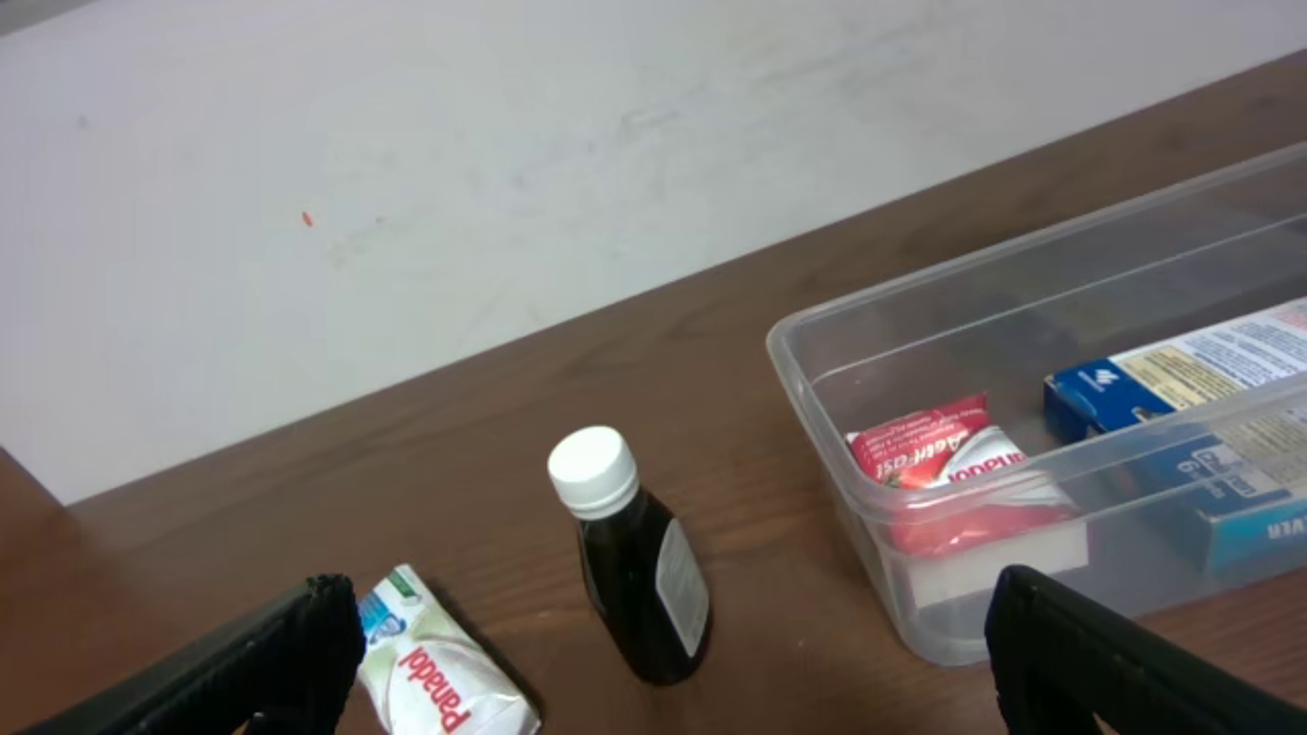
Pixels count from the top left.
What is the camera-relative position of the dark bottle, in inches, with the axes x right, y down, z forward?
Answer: (-0.2, 3.0, 9.9)
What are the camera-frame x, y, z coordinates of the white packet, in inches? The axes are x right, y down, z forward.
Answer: (-3.6, 5.2, 10.9)
